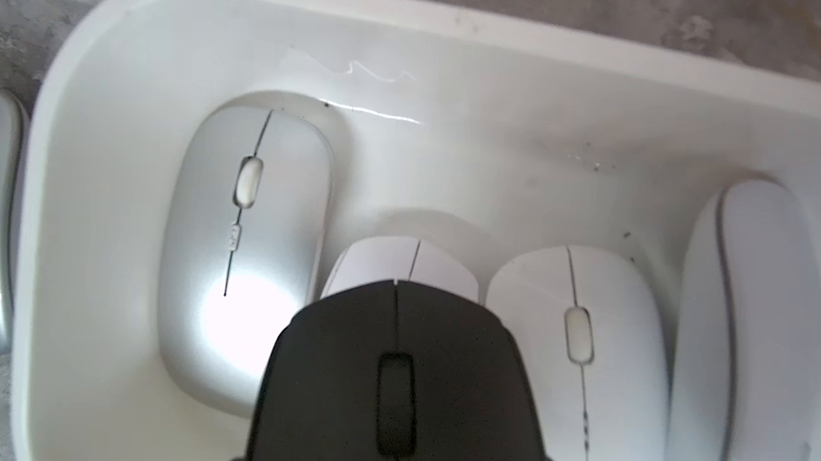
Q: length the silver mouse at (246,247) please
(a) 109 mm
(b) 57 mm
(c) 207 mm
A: (a)
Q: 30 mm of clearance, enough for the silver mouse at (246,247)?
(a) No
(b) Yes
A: (a)
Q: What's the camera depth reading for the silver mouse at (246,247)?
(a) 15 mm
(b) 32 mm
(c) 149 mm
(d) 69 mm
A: (c)
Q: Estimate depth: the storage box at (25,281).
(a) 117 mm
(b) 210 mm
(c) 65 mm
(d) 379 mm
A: (a)
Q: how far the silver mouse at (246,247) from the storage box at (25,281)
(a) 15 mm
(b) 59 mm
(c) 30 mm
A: (b)
